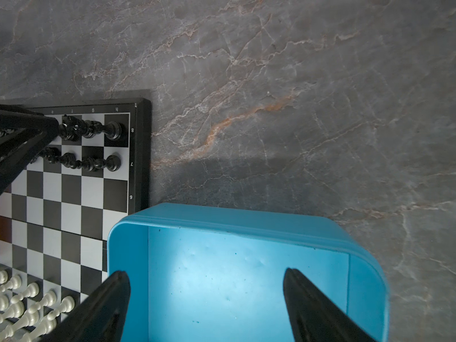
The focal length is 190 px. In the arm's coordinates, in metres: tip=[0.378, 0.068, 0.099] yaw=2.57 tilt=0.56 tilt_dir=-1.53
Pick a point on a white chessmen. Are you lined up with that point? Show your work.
White chessmen: pixel (32, 291)
Going straight down, the gripper lands at: (235, 226)
Error right in the image ≈ -0.252 m
Error up in the image ≈ -0.094 m
Image right, in the arm's axes = (cos(yaw), sin(yaw)) = (cos(2.57), sin(2.57)) = (-0.841, 0.541)
Image up, in the arm's axes = (-sin(yaw), cos(yaw)) = (-0.541, -0.841)
Move = error right · image right + error up · image up = -0.252 · (-0.841, 0.541) + (-0.094) · (-0.541, -0.841) = (0.263, -0.057) m
Target = tip + move = (0.378, 0.068) + (0.263, -0.057) = (0.641, 0.011) m
Distance to move = √(0.263² + (-0.057)²) = 0.269 m
Lined up (within 0.02 m)? 0.269 ≥ 0.02, so no
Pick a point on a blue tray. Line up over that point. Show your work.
Blue tray: pixel (204, 260)
Going straight down, the gripper lands at: (235, 226)
Error right in the image ≈ -0.030 m
Error up in the image ≈ -0.033 m
Image right, in the arm's axes = (cos(yaw), sin(yaw)) = (cos(2.57), sin(2.57)) = (-0.841, 0.541)
Image up, in the arm's axes = (-sin(yaw), cos(yaw)) = (-0.541, -0.841)
Move = error right · image right + error up · image up = -0.030 · (-0.841, 0.541) + (-0.033) · (-0.541, -0.841) = (0.043, 0.012) m
Target = tip + move = (0.378, 0.068) + (0.043, 0.012) = (0.421, 0.080) m
Distance to move = √(0.043² + 0.012²) = 0.045 m
Lined up already (within 0.02 m)? 0.045 ≥ 0.02, so no
